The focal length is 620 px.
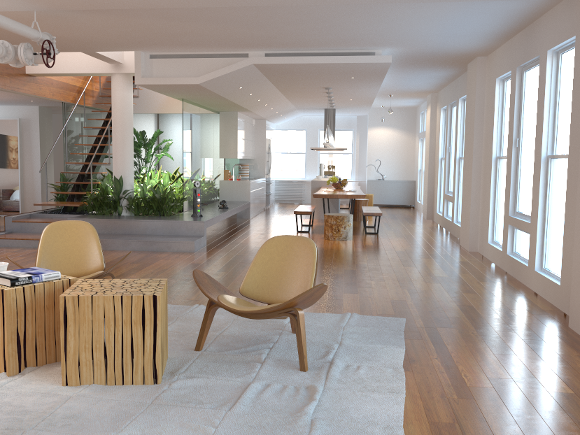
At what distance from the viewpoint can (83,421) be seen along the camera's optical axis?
2963 mm

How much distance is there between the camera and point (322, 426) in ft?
9.68

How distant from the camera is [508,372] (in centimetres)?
382

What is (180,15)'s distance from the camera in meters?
6.25

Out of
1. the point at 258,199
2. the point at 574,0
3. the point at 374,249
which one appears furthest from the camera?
the point at 258,199

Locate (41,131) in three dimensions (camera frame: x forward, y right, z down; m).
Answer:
(13.15, -5.33, -1.84)

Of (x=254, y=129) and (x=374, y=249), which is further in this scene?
(x=254, y=129)

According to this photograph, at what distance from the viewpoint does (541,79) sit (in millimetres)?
6203

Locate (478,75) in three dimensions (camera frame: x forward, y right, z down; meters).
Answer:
(8.68, 2.59, -1.95)

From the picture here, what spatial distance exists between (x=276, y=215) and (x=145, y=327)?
421 inches

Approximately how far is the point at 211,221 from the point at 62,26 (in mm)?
3684

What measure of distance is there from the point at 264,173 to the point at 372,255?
7.69m

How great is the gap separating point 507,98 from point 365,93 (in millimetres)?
4124

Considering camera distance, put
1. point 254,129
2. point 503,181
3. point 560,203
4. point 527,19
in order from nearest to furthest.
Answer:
point 560,203
point 527,19
point 503,181
point 254,129

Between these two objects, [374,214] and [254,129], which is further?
[254,129]

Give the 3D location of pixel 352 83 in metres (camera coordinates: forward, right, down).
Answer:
(10.26, 1.02, -2.20)

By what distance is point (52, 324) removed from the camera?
3756 millimetres

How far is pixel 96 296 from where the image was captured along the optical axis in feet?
11.1

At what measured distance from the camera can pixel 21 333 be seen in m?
3.58

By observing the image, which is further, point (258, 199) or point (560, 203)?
point (258, 199)

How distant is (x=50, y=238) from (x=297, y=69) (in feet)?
15.5

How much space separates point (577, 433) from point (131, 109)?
8.20 meters

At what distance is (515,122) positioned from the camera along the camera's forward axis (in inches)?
282
